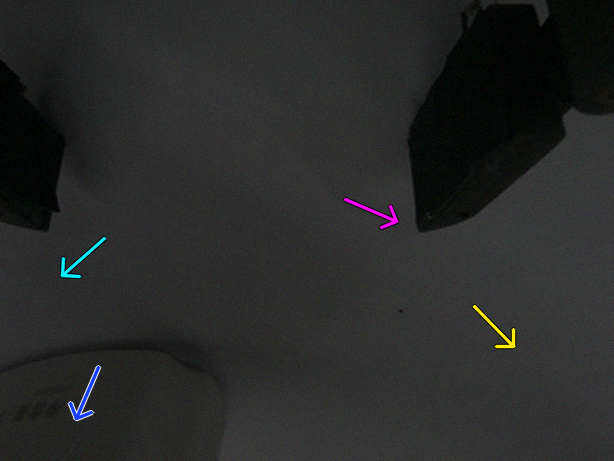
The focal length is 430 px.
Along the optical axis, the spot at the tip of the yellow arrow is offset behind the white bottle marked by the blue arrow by 4 centimeters.
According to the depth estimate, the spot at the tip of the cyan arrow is 11 centimeters from the camera.
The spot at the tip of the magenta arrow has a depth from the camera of 11 centimeters.
